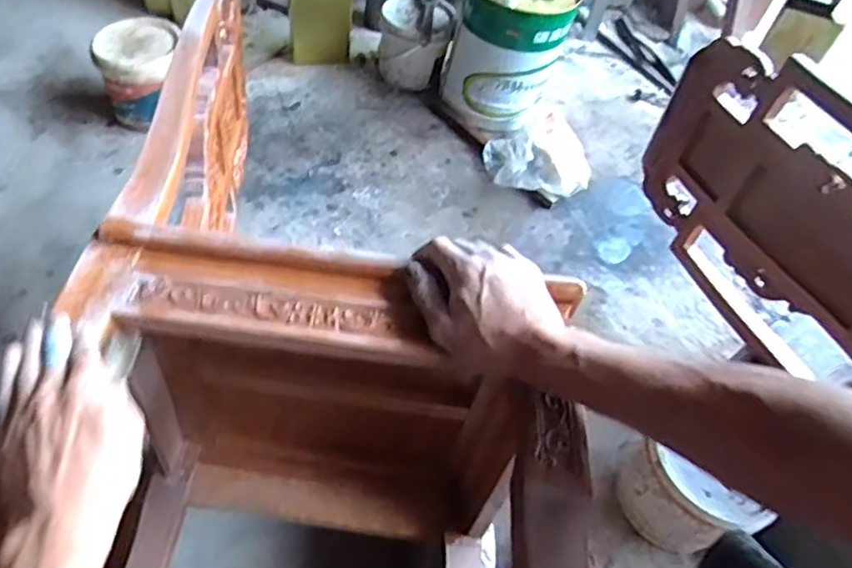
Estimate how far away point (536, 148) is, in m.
1.438
